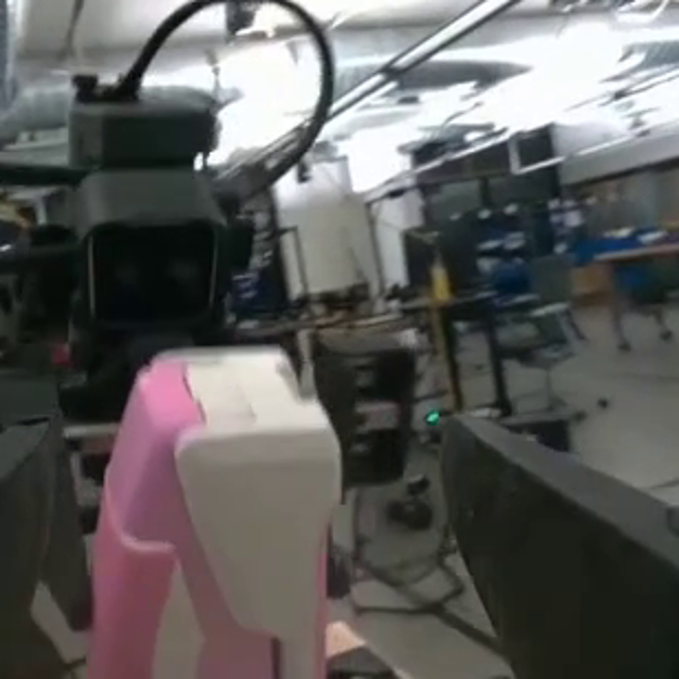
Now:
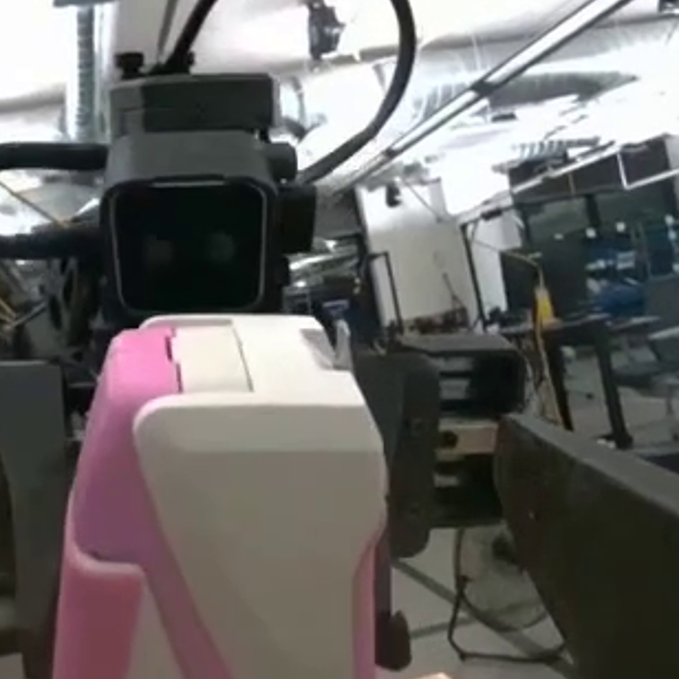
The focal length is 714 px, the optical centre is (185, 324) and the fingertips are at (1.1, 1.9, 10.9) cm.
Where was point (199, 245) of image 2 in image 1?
[160, 270]
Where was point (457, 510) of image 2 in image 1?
[364, 475]
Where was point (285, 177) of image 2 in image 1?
[232, 211]
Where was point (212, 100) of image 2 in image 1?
[163, 134]
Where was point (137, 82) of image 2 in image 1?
[96, 110]
